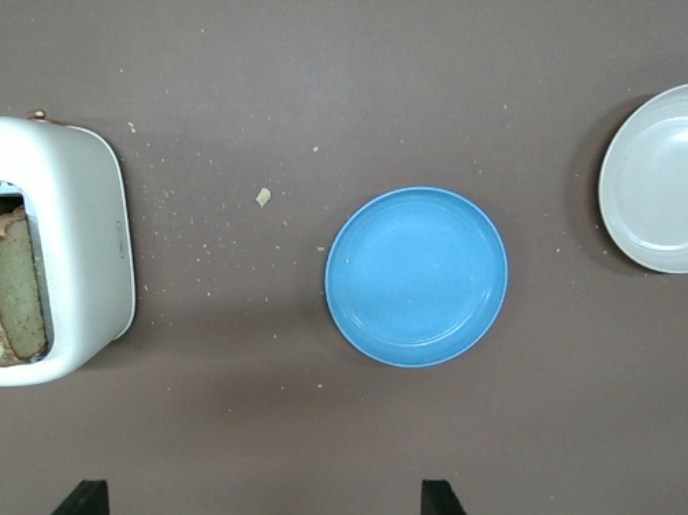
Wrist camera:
<question>Exceeds 0.08 m in width: the plate at (419, 264)? True or false?</question>
<answer>true</answer>
<question>Find the depth of the plate at (419, 264). [m] Reply in plain English.</question>
<answer>0.588 m or so.</answer>
